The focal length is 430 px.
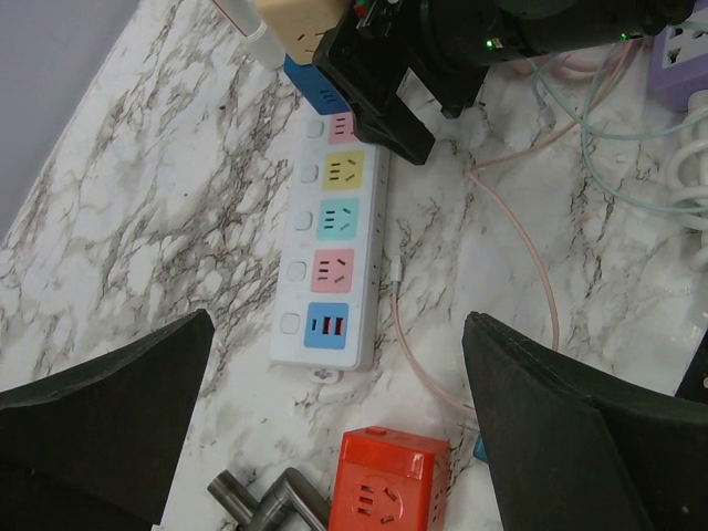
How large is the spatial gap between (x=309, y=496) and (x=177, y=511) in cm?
14.0

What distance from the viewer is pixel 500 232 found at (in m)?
0.32

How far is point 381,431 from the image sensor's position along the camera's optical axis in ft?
0.93

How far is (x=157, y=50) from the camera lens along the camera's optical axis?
536mm

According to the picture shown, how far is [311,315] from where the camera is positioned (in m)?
0.33

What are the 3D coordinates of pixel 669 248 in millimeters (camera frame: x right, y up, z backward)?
(203, 15, -278)

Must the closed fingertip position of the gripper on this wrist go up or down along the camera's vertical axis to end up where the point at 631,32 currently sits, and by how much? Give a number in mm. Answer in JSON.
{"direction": "up", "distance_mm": 117}

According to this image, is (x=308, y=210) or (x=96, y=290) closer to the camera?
(x=308, y=210)

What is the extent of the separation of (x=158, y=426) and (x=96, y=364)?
0.94 inches

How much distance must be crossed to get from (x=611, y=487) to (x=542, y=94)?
33.5 cm

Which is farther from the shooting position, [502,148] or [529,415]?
[502,148]

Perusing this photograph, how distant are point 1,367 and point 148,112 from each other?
346 millimetres

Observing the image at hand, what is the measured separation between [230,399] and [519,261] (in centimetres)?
26.3

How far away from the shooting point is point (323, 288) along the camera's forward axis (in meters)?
0.33

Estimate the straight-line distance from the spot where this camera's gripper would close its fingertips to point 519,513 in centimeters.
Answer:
7.6

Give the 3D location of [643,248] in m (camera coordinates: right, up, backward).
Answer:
(0.189, 0.015, -0.283)

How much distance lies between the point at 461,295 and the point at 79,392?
10.76 inches

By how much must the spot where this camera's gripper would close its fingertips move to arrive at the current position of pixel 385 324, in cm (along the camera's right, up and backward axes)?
(2.9, -2.3, -18.9)

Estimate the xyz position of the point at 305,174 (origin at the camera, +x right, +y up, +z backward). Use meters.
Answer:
(-0.043, 0.081, -0.363)

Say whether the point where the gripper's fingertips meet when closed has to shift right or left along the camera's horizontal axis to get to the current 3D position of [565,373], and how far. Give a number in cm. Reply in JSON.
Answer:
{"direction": "right", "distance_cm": 5.1}

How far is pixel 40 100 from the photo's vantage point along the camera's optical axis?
55.1 centimetres

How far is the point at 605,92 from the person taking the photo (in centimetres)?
31.6

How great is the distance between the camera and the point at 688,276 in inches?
10.64

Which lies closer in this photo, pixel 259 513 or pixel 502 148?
pixel 259 513

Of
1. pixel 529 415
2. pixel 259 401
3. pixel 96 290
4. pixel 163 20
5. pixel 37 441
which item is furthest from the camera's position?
pixel 163 20

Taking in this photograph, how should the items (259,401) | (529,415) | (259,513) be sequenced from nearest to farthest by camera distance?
(529,415), (259,513), (259,401)

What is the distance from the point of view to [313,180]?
1.178 feet
